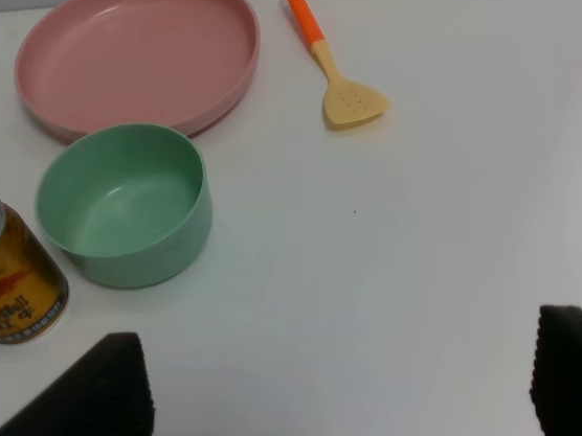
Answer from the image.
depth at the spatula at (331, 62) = 56cm.
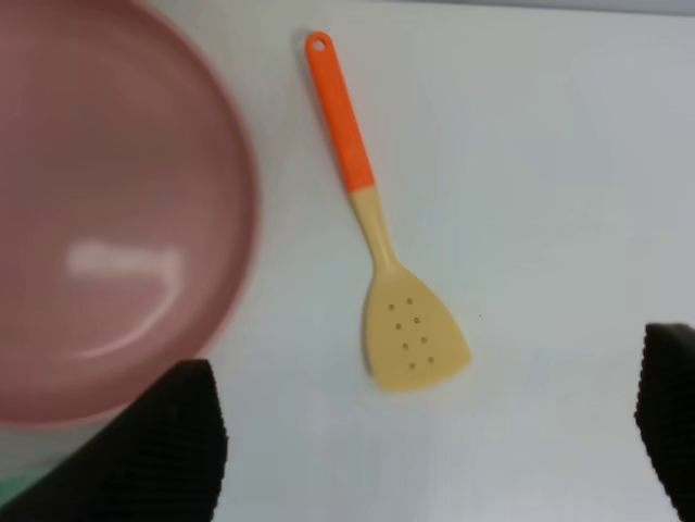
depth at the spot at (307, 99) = 33cm.
